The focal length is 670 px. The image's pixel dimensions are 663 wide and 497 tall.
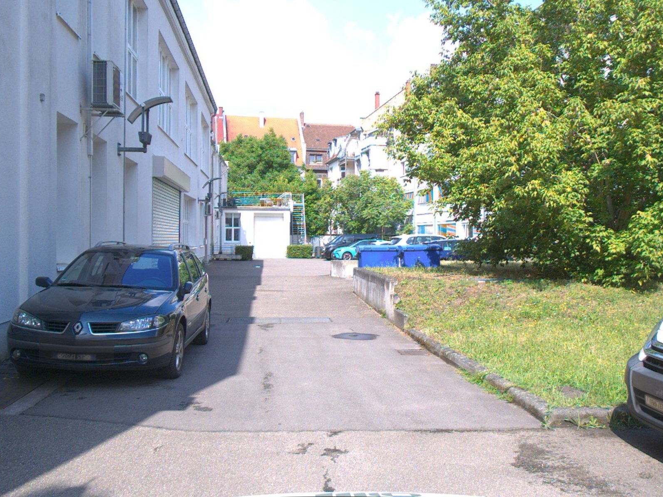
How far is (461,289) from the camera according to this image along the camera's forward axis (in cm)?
1375

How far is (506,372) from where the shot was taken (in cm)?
766

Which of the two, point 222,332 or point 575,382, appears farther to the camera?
point 222,332

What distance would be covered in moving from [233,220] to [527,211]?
44.0 m

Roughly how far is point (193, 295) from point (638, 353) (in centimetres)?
540

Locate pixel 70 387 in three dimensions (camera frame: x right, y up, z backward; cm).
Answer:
(-278, -141, -713)

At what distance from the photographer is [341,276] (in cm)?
2713

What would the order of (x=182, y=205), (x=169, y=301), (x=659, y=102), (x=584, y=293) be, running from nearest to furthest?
(x=169, y=301) < (x=584, y=293) < (x=659, y=102) < (x=182, y=205)

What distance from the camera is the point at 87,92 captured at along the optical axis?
11488mm

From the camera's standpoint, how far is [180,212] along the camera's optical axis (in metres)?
25.2

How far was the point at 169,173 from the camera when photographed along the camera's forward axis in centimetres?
1982

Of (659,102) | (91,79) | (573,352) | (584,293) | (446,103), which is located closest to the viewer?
(573,352)

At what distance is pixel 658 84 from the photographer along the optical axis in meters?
12.5

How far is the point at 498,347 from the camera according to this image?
30.1ft

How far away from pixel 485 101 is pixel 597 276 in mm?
4475

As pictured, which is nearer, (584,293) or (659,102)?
(584,293)

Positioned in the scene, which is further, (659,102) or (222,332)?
(659,102)

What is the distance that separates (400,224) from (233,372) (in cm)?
6032

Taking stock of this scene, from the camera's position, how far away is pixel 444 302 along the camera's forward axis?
13.2 metres

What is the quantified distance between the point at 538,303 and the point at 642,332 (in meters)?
6.42

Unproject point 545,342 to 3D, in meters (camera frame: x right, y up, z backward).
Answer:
(3.03, -1.27, -9.49)

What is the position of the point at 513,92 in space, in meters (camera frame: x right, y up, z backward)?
(3.98, 3.25, -14.62)

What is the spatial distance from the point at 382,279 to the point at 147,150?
7.49 meters
